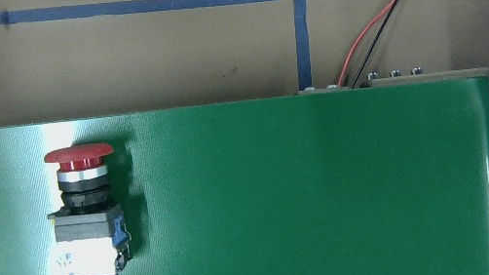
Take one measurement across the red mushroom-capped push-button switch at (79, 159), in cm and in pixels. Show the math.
Real span ≈ 1.6 cm
Edges: (77, 146), (81, 170)
Span in the image = √((81 − 77)² + (170 − 146)²) = 24 px
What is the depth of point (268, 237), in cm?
29.0
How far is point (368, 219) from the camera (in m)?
0.29
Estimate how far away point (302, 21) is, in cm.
35.3
